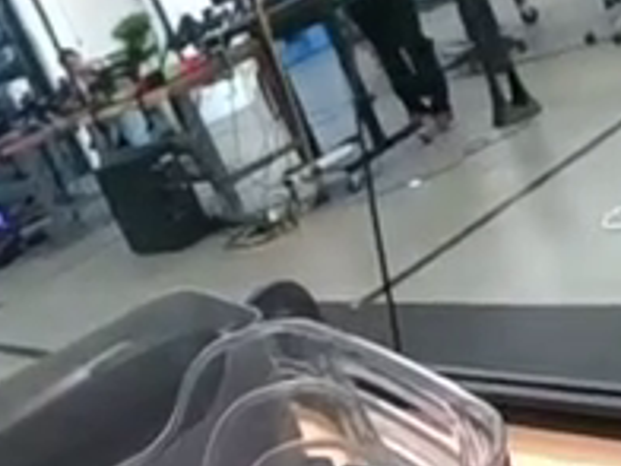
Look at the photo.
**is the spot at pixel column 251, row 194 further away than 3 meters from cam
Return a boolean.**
True

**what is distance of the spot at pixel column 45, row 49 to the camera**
The estimated depth of the spot at pixel column 45, row 49 from the camera is 5.53 meters.

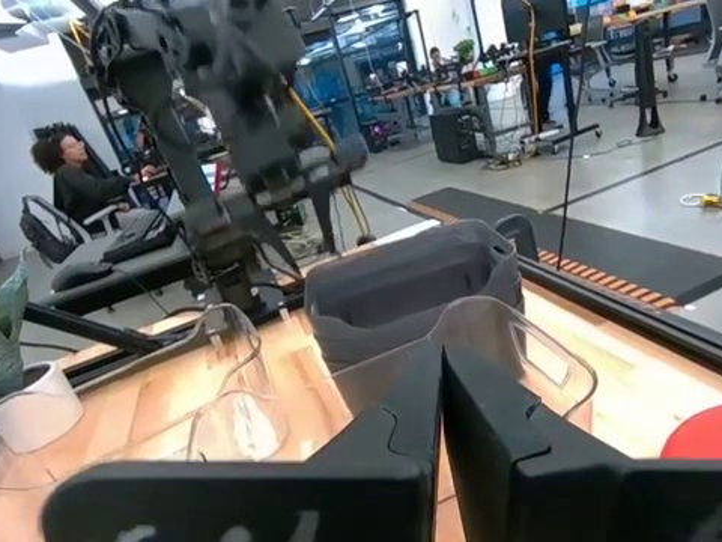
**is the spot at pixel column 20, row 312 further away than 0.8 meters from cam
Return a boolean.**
False

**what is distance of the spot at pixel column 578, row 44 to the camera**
The estimated depth of the spot at pixel column 578, row 44 from the camera is 4.19 meters.

